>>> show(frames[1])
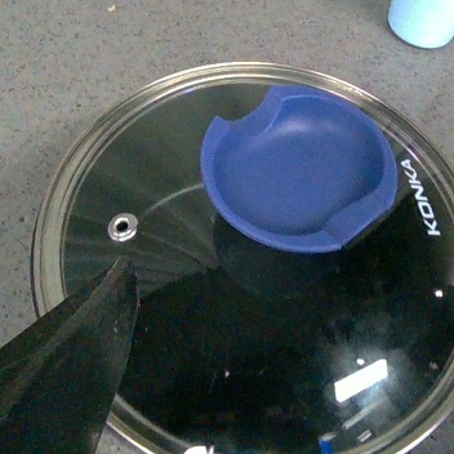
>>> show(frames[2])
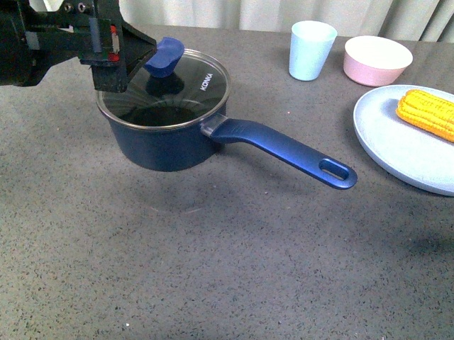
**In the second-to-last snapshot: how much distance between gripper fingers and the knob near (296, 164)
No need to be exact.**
About 7 centimeters.

